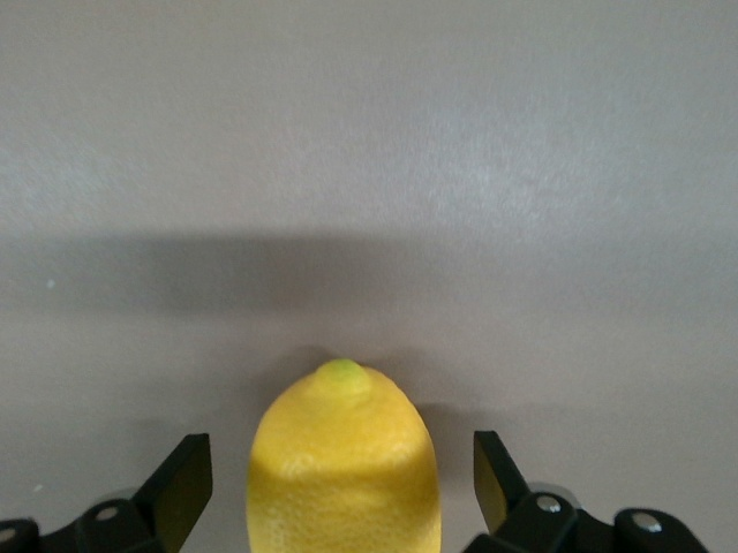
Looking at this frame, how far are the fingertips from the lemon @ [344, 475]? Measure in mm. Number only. 36
